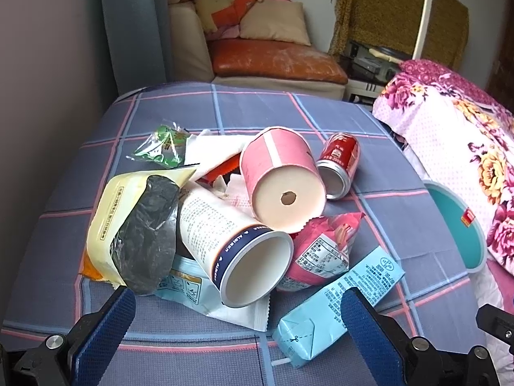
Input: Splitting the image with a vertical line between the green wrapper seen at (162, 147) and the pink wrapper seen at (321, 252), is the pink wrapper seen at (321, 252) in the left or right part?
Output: right
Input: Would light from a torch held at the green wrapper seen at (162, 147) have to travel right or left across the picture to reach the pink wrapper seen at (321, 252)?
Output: right
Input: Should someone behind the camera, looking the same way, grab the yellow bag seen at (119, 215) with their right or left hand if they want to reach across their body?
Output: right
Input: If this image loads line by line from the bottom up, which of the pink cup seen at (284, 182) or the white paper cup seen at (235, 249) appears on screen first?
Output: the white paper cup
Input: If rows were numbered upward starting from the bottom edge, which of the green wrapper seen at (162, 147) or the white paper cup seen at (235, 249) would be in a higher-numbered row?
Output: the green wrapper
